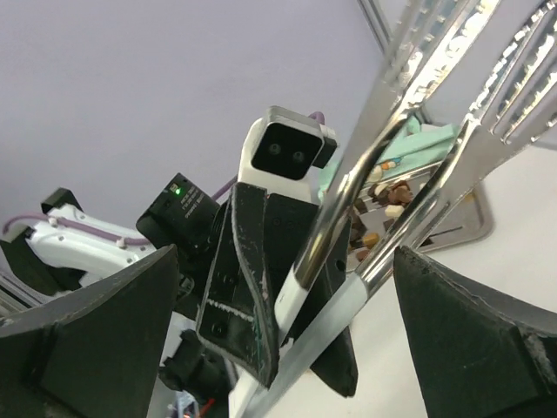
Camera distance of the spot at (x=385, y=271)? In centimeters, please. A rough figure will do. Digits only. 16
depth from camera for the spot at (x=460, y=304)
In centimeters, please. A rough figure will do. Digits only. 9
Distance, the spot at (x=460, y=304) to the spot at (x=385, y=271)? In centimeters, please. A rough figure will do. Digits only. 7
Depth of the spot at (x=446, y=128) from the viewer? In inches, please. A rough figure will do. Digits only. 32
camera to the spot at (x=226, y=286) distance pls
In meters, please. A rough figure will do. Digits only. 0.23
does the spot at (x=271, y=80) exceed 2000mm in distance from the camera No
